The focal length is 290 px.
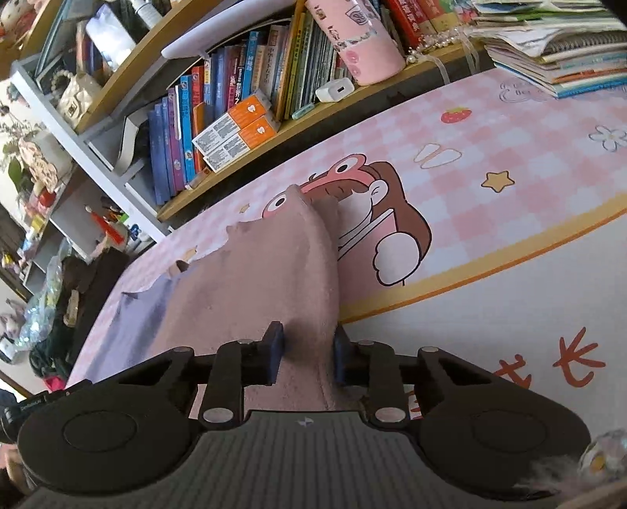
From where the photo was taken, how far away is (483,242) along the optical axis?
151 mm

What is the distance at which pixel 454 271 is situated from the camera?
0.153 metres

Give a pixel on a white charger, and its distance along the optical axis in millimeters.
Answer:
[335,89], 383 millimeters

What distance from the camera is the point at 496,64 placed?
0.287 metres

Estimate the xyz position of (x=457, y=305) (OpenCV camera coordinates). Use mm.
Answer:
(82, 24, 138)

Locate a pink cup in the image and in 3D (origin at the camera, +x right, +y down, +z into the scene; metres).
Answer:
[361, 47], at (0.081, -0.297, 0.323)

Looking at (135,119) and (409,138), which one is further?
(135,119)

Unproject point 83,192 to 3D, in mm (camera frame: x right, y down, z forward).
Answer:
(-796, -250, 825)

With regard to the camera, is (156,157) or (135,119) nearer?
(135,119)

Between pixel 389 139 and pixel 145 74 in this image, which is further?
pixel 145 74

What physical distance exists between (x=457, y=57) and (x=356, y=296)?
40.1cm

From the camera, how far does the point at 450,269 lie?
6.11 inches

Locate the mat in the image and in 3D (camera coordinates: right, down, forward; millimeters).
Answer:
(490, 129), at (175, -122, 212)

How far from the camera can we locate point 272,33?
0.389 meters

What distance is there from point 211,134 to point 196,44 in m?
0.169

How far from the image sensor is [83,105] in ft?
1.328

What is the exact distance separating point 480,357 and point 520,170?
14.6 centimetres

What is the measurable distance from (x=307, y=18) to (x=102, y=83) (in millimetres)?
433

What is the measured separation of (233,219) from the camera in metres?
0.413

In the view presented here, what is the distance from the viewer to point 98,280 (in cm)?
63.1
